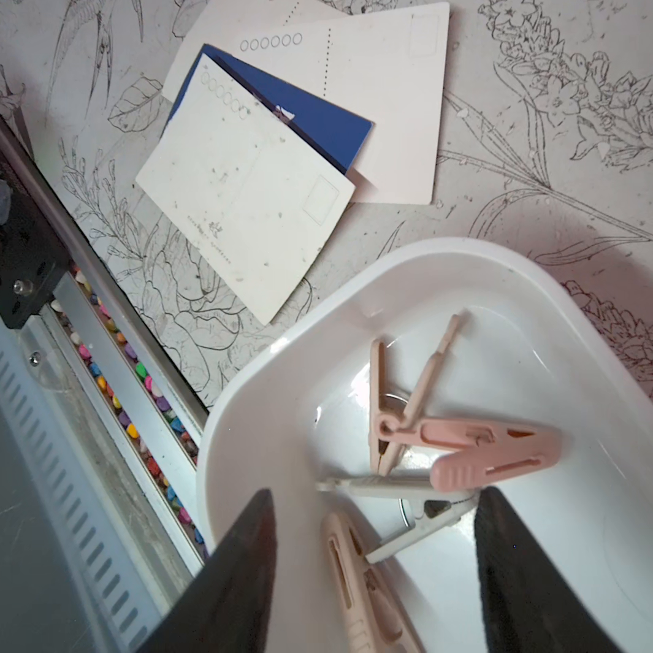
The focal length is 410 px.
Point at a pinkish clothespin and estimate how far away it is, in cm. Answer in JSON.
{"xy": [497, 449], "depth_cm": 17.2}
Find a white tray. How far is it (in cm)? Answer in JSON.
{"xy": [628, 516], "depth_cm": 17.1}
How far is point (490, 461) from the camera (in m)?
0.169
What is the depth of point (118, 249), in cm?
29.6
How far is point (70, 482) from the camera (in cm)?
28.2
